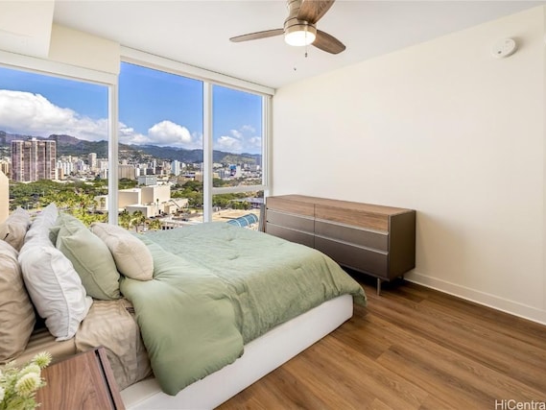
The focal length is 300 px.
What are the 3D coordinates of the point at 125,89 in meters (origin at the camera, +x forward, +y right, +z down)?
(3.36, -1.70, -1.32)

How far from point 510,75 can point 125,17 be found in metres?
3.33

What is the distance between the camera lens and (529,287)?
2533 millimetres

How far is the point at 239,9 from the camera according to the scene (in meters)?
2.41

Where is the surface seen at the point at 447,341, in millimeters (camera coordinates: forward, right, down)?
(2207, 1283, 1003)

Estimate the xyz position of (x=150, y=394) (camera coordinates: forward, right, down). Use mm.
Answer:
(1349, -567, 870)

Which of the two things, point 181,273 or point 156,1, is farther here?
point 156,1

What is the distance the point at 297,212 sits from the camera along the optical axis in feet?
12.3

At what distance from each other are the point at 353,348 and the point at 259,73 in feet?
11.4

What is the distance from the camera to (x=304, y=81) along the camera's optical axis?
4284 millimetres

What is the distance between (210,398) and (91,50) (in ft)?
10.6

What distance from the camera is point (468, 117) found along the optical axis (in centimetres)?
279

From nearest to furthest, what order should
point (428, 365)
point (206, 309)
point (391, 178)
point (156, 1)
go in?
point (206, 309)
point (428, 365)
point (156, 1)
point (391, 178)

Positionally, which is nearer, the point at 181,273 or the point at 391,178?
the point at 181,273

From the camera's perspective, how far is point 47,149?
2.91m

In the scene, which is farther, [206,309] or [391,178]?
[391,178]

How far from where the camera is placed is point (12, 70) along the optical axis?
2.64 m

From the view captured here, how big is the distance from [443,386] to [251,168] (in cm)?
374

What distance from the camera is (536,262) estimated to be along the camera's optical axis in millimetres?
2484

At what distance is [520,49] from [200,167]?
3557 millimetres

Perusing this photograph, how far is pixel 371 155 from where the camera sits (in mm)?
3570

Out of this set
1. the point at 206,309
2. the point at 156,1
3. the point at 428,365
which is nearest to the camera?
the point at 206,309

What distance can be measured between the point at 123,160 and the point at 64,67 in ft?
3.42
